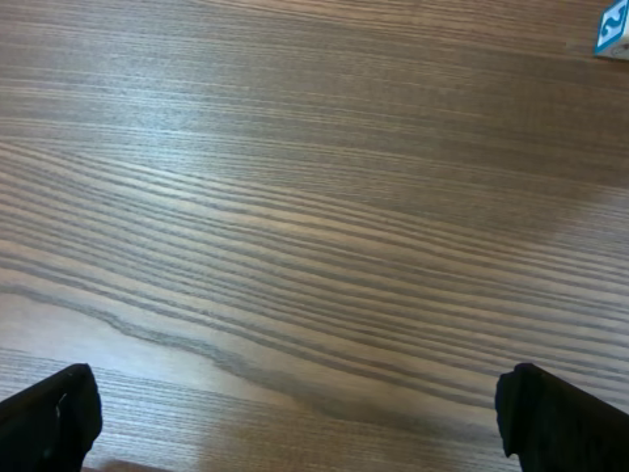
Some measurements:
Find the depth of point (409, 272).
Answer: 11.5 in
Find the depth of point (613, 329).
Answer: 11.3 in
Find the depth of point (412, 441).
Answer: 11.6 in
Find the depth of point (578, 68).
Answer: 11.2 in
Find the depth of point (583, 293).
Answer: 11.3 in
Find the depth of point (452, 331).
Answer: 11.5 in
